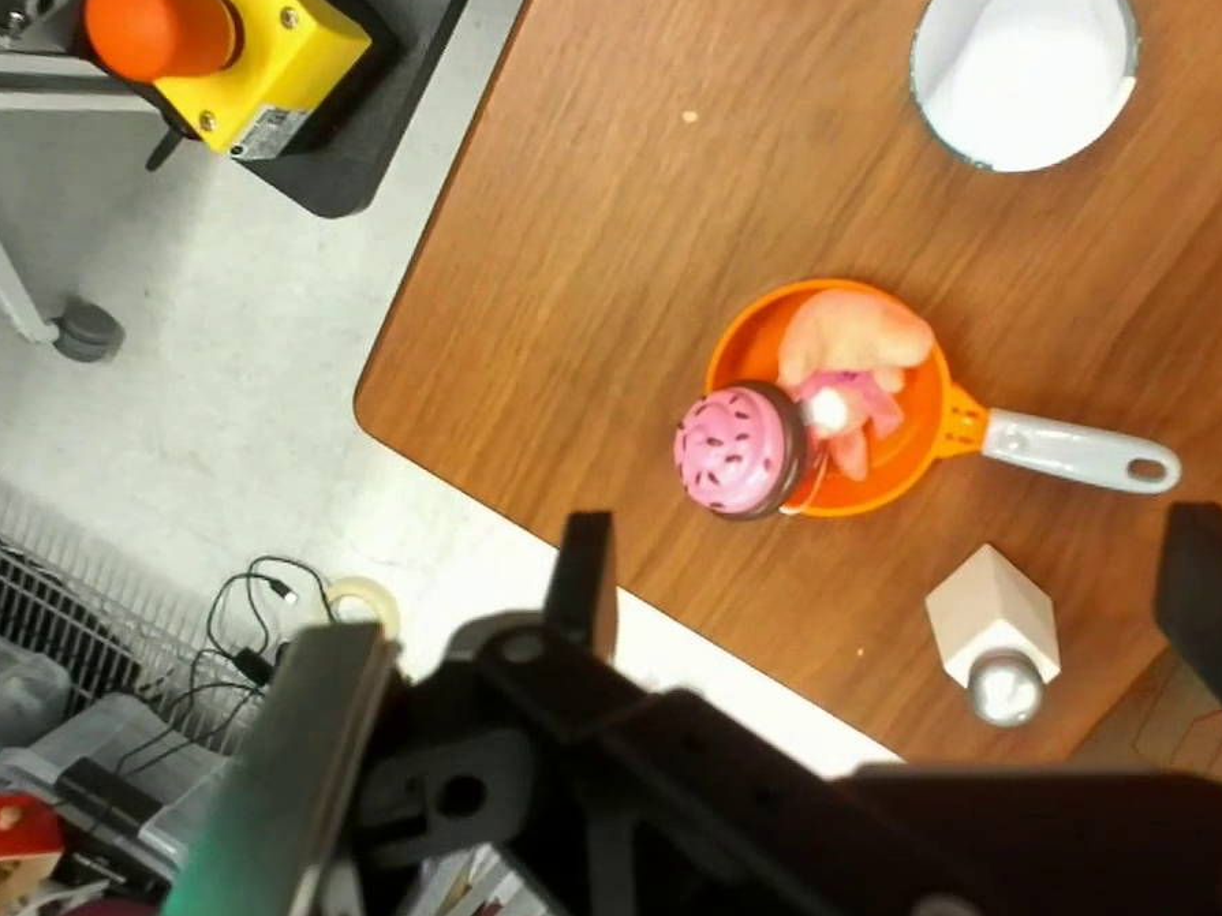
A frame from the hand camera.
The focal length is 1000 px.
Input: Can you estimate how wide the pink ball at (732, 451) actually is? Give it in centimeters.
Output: 4.4 centimeters
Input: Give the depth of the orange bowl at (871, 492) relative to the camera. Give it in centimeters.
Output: 37.3 centimeters
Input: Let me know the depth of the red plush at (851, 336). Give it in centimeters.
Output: 33.7 centimeters
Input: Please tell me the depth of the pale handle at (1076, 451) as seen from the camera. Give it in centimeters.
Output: 34.0 centimeters
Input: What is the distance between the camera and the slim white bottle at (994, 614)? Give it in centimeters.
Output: 35.0 centimeters
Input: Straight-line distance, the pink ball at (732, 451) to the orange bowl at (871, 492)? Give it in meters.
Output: 0.071 meters
